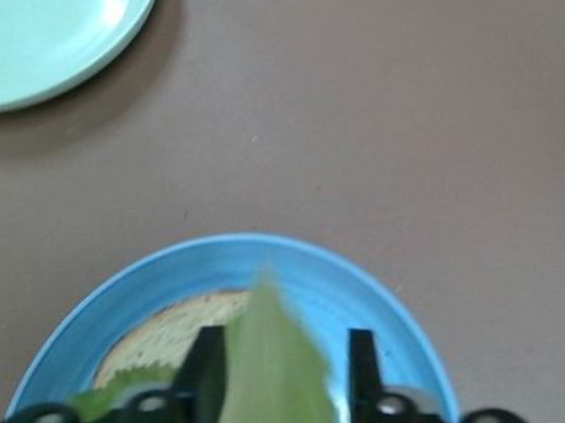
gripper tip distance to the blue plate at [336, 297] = 4.2 in
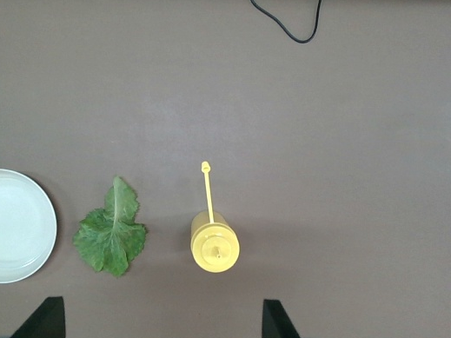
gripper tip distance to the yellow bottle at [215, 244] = 10.3 in
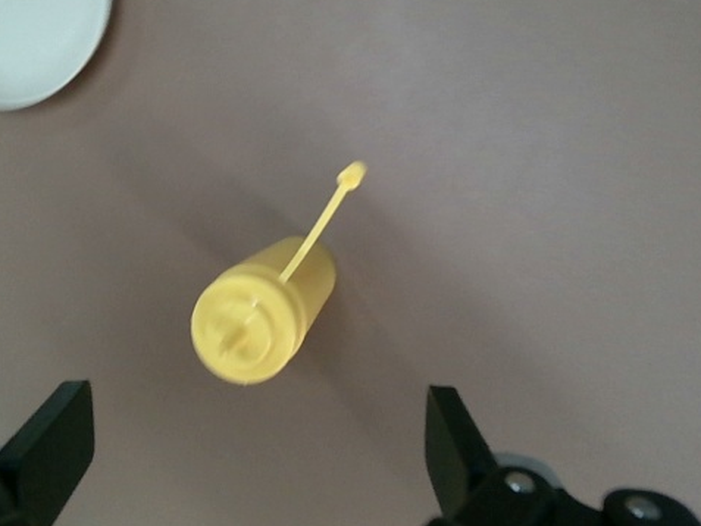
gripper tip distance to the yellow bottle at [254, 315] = 5.6 in
